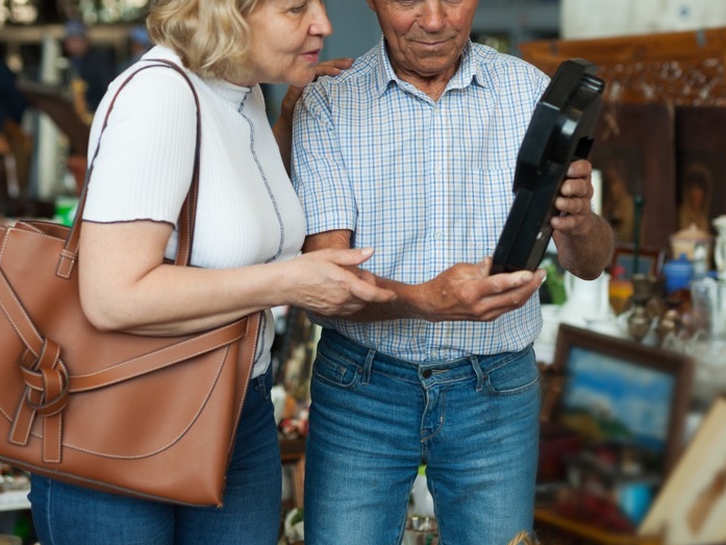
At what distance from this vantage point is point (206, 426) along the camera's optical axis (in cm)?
165

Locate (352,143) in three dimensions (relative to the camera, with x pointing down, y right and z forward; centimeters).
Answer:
(-20, -2, 200)

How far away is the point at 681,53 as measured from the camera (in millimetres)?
3636

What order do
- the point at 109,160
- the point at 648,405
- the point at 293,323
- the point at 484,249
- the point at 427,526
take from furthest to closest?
1. the point at 293,323
2. the point at 427,526
3. the point at 484,249
4. the point at 109,160
5. the point at 648,405

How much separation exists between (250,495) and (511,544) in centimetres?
56

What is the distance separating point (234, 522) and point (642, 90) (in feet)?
7.63

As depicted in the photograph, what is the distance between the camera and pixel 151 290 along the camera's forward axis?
5.13 ft

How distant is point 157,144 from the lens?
156 centimetres

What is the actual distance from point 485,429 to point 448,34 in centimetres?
59

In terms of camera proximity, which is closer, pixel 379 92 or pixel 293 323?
pixel 379 92

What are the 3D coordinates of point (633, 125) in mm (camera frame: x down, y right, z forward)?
(-398, 732, 3595)

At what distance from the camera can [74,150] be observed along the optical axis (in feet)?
18.2

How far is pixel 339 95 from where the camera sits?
2.04 meters

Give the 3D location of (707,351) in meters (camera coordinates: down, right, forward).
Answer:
(0.08, 0.35, 1.34)

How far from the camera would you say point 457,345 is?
77.6 inches

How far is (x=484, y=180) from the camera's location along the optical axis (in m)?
1.98

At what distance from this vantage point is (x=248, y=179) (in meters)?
1.70

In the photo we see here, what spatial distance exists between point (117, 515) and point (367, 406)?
47cm

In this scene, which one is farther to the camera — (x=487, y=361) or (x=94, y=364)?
(x=487, y=361)

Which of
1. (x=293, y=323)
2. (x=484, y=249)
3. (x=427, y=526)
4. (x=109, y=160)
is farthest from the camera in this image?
(x=293, y=323)

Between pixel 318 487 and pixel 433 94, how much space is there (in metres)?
0.64

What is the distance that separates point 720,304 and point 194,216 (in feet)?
4.17

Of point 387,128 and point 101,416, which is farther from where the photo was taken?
point 387,128
